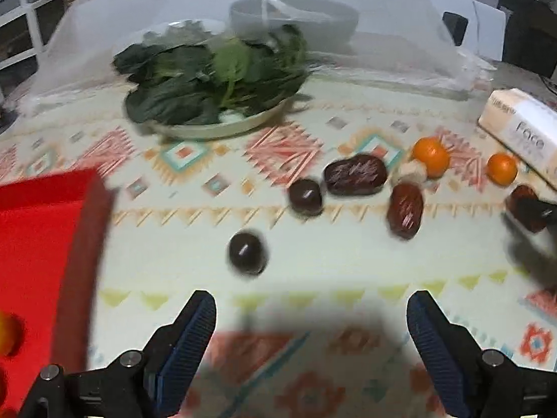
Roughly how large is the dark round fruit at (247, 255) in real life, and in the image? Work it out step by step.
Real size ≈ 2.6 cm
Endpoints: (247, 231), (247, 273)
Apparent size = 273 - 231 = 42 px
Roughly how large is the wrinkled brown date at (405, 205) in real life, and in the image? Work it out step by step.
Real size ≈ 4.1 cm
Endpoints: (400, 237), (410, 183)
Apparent size = √((410 - 400)² + (237 - 183)²) = 55 px
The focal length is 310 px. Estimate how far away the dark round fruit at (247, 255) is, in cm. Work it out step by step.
Depth = focal length × real size / apparent size = 310 × 2.6 / 42 = 19.2 cm
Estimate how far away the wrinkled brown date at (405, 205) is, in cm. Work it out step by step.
Depth = focal length × real size / apparent size = 310 × 4.1 / 55 = 23.1 cm
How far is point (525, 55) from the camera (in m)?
1.08
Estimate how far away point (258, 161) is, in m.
0.26
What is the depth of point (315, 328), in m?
0.17
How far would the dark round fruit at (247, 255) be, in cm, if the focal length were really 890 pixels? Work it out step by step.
Depth = focal length × real size / apparent size = 890 × 2.6 / 42 = 55.1 cm
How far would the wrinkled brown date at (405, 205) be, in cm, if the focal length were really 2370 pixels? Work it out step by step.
Depth = focal length × real size / apparent size = 2370 × 4.1 / 55 = 176.7 cm
